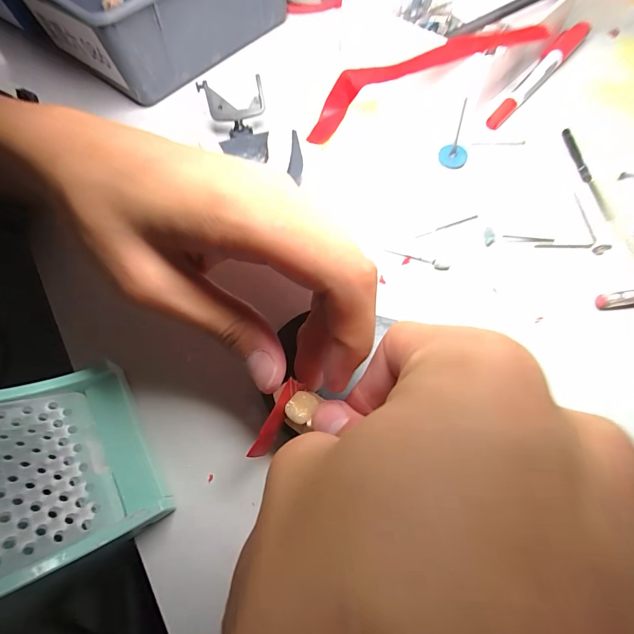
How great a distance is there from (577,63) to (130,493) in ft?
1.372

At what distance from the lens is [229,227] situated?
11.4cm

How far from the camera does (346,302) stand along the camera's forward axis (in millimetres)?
114

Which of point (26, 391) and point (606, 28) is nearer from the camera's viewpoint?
point (26, 391)

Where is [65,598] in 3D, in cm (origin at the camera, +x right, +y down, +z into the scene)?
(-14.9, 16.7, 21.3)

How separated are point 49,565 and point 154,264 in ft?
0.362

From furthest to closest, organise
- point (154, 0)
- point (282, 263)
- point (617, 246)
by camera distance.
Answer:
point (154, 0) > point (617, 246) > point (282, 263)

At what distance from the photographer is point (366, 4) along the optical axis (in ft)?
1.016

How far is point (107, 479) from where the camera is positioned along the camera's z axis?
6.09 inches

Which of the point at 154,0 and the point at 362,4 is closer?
the point at 154,0

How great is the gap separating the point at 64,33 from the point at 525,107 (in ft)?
1.134

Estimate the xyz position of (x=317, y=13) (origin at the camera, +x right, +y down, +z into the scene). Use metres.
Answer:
(0.000, -0.276, 0.326)

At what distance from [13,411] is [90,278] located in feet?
0.280

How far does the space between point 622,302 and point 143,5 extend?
32.8 centimetres

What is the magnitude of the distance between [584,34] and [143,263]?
37.7 cm

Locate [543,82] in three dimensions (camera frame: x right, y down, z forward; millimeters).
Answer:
(170, -176, 269)

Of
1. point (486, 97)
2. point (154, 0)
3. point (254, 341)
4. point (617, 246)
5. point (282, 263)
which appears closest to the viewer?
point (282, 263)

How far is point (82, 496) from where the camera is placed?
0.144 meters

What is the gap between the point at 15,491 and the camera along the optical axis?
0.133 meters

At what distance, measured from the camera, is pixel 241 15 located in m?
0.281

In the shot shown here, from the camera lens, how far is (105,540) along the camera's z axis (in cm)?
13.5

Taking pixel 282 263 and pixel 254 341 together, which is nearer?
pixel 282 263

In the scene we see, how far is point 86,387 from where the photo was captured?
17.2cm
